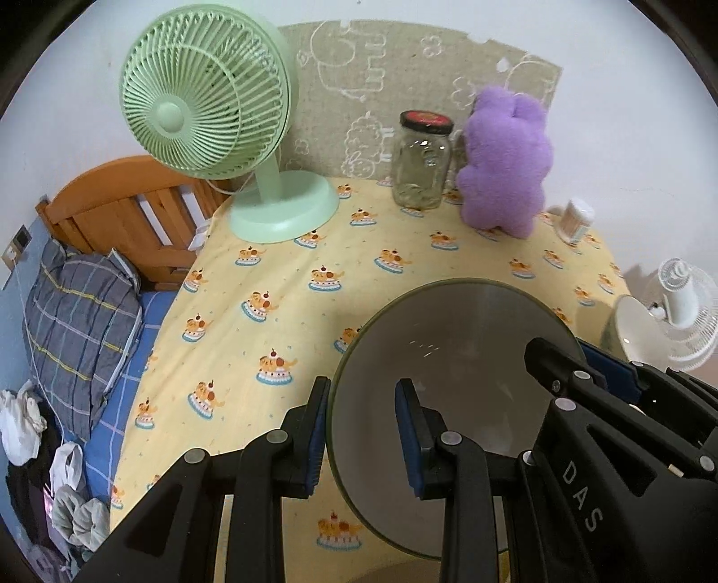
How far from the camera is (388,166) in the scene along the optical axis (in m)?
0.417

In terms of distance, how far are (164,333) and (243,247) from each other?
0.510 ft

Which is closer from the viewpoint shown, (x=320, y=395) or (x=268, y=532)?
(x=268, y=532)

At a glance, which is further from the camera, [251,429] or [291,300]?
[291,300]

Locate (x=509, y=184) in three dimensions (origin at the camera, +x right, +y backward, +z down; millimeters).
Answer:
(195, -300, -170)

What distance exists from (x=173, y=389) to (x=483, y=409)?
284 millimetres

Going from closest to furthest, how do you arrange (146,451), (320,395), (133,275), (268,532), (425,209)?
(268,532) → (320,395) → (146,451) → (425,209) → (133,275)

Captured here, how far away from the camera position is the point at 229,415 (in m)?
0.226

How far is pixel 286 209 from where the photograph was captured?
35.7 cm

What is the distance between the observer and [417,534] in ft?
0.273

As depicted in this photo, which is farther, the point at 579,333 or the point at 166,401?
the point at 579,333

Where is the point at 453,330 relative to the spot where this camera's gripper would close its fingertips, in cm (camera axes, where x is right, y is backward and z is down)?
(4.6, 0.0, -2.6)

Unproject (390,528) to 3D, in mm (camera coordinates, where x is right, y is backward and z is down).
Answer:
(11, -81, 82)

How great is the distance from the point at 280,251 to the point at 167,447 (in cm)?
26.9

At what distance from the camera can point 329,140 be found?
0.388m

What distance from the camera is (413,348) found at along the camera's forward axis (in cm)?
12.9

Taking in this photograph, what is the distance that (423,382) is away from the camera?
0.137 metres

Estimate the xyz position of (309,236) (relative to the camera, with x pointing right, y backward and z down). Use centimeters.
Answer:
(-7.0, -35.5, -10.2)

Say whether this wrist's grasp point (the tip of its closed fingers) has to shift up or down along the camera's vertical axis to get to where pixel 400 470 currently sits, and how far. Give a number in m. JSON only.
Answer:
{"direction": "down", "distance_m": 0.043}

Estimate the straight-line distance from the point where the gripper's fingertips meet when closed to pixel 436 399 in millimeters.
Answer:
43

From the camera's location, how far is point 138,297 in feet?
2.113

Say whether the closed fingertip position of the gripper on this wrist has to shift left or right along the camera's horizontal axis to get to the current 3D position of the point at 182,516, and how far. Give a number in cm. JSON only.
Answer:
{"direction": "left", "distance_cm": 4.2}

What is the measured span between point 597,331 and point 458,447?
361 millimetres

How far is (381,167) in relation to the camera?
0.423m

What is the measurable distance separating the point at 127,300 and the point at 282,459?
836 mm

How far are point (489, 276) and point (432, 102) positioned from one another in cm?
27.1

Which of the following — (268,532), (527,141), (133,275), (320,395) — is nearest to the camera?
(268,532)
